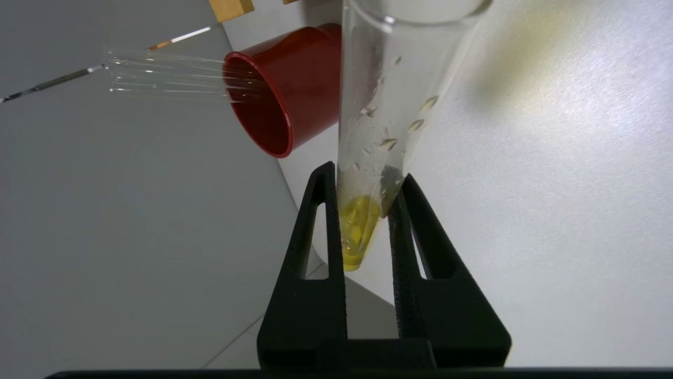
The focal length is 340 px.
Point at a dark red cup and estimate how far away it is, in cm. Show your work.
Pixel: (291, 65)
Endpoints: (276, 37), (310, 138)
Apparent size = sqrt((310 - 276)^2 + (138 - 37)^2) = 107 px
Real size: about 7.3 cm
Distance = focal length * real size / apparent size = 340 * 7.3 / 107 = 23.2 cm
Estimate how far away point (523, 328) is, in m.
0.30
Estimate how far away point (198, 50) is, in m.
0.39
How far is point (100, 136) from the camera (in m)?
0.35
